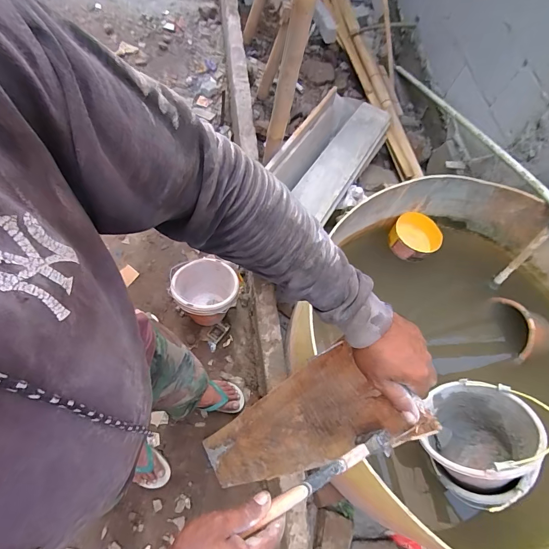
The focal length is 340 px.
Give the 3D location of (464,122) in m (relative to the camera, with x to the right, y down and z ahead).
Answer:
(0.909, -0.726, 1.719)

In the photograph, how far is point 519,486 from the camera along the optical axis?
2.824 ft

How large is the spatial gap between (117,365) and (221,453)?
953mm

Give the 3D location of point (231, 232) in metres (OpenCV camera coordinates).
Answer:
(-0.049, -0.046, 0.386)

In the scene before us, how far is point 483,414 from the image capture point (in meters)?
1.071

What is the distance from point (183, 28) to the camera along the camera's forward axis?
2250mm

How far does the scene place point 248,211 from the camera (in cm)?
37.1

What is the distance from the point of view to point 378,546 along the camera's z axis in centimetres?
105.5

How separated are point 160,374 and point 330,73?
6.756 ft

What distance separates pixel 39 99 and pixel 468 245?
1580 mm

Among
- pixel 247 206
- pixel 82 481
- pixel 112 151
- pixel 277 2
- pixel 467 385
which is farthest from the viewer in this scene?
pixel 277 2

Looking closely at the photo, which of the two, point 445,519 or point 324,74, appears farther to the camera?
point 324,74

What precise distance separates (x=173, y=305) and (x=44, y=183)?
4.294 ft

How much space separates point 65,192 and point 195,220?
14.2 cm

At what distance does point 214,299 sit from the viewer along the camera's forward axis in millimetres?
1510

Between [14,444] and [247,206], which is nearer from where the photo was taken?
[14,444]

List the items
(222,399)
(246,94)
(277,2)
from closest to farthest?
(222,399)
(277,2)
(246,94)

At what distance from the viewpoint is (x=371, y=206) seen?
1.167 metres

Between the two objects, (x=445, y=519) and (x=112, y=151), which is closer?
(x=112, y=151)

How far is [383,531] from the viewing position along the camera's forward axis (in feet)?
3.585

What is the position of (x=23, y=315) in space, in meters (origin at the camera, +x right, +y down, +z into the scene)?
(-0.147, 0.024, 0.195)

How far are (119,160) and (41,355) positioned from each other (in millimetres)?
148

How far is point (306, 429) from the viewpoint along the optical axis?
0.658 meters
